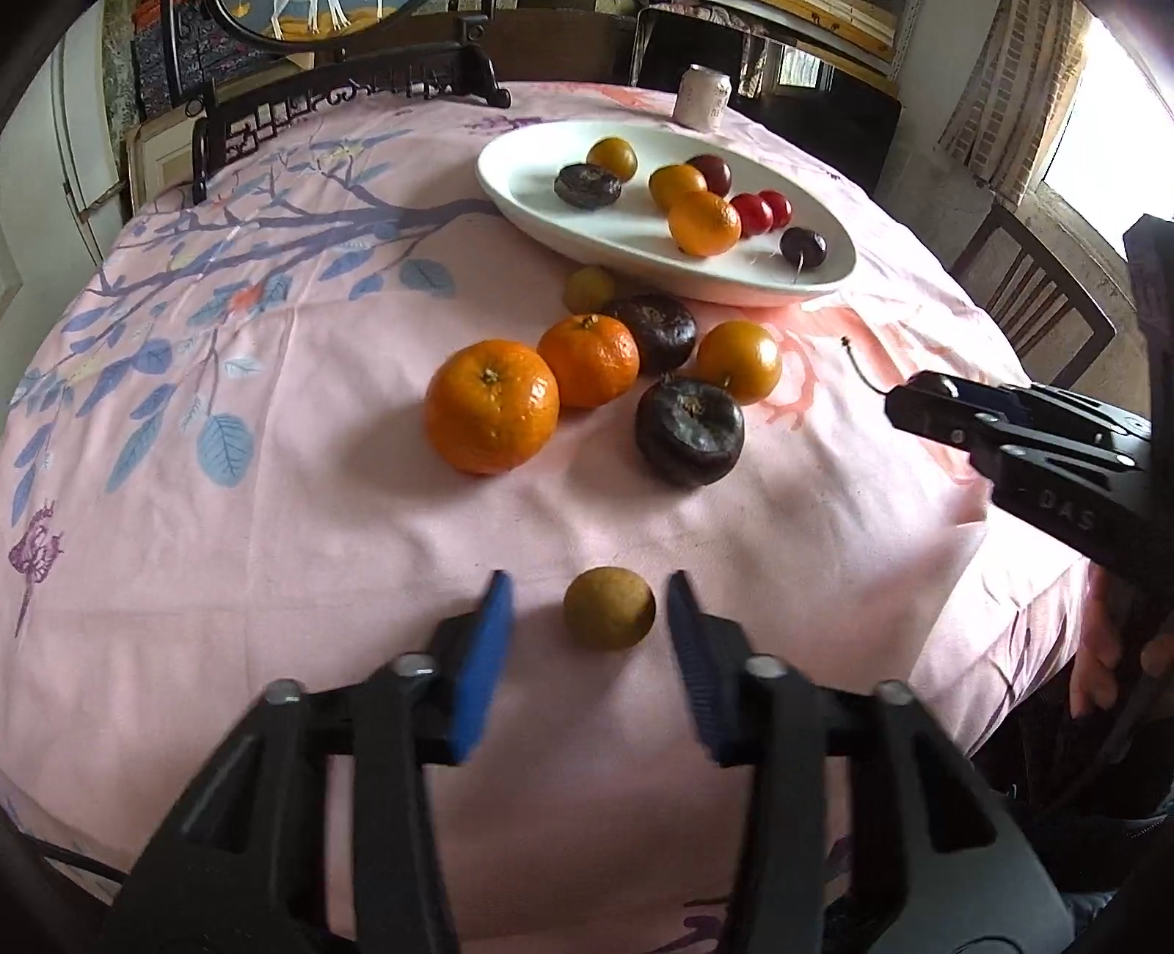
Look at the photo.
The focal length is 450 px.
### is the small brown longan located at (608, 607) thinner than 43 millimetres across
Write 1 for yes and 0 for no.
1

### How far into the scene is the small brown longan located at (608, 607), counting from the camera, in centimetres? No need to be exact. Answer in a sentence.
The small brown longan located at (608, 607) sits 11 centimetres from the camera.

